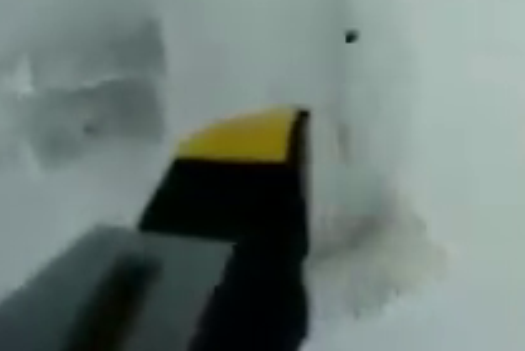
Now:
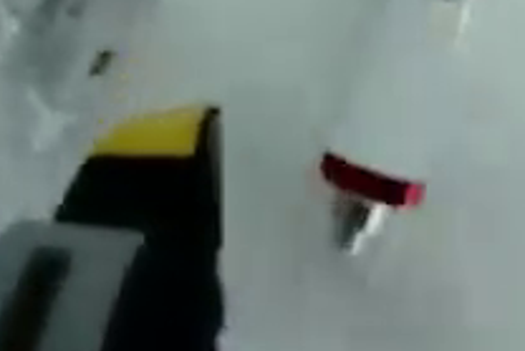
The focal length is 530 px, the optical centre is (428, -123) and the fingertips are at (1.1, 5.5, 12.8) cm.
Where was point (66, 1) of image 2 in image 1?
[81, 114]
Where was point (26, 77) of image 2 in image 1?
[28, 136]
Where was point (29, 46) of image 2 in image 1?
[36, 113]
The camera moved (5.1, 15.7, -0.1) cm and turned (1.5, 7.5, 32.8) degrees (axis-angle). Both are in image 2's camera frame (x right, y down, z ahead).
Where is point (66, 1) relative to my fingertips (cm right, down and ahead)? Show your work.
Same point in image 1: (81, 114)
Lens distortion: too large to triangulate
Depth ≈ 18.6 cm
Right of the camera ≈ -15.6 cm
Down from the camera ≈ 5.4 cm
Offset = (right, down, depth) - fingertips = (-15.6, 5.4, 18.6) - (1.1, 5.5, 12.8) = (-16.7, -0.1, 5.8) cm
Between the fingers? no
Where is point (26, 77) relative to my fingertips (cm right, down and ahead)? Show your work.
Same point in image 1: (28, 136)
Lens distortion: too large to triangulate
Depth ≈ 17.6 cm
Right of the camera ≈ -18.2 cm
Down from the camera ≈ 9.1 cm
Offset = (right, down, depth) - fingertips = (-18.2, 9.1, 17.6) - (1.1, 5.5, 12.8) = (-19.3, 3.6, 4.8) cm
Between the fingers? no
